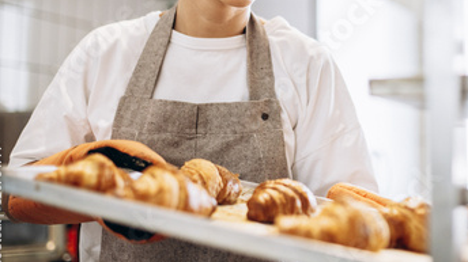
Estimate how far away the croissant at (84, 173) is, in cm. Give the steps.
Opposite edges: (38, 174), (132, 193)
Physical size ≈ 12.4 cm
Size in the image = √((132 − 38)² + (193 − 174)²) = 96 px
Focal length ≈ 650 px
Distance from the camera = focal length × physical size ÷ size in the image = 650 × 12.4 ÷ 96 = 84.0 cm
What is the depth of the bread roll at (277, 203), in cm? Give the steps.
Opposite edges: (246, 214), (316, 198)
Physical size ≈ 10.4 cm
Size in the image = √((316 − 246)² + (214 − 198)²) = 72 px
Distance from the camera = focal length × physical size ÷ size in the image = 650 × 10.4 ÷ 72 = 93.9 cm
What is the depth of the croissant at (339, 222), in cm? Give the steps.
Opposite edges: (276, 220), (389, 243)
Physical size ≈ 13.8 cm
Size in the image = √((389 − 276)² + (243 − 220)²) = 115 px
Distance from the camera = focal length × physical size ÷ size in the image = 650 × 13.8 ÷ 115 = 78.0 cm
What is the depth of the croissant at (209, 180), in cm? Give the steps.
Opposite edges: (188, 160), (236, 202)
Physical size ≈ 10.6 cm
Size in the image = √((236 − 188)² + (202 − 160)²) = 64 px
Distance from the camera = focal length × physical size ÷ size in the image = 650 × 10.6 ÷ 64 = 107.7 cm
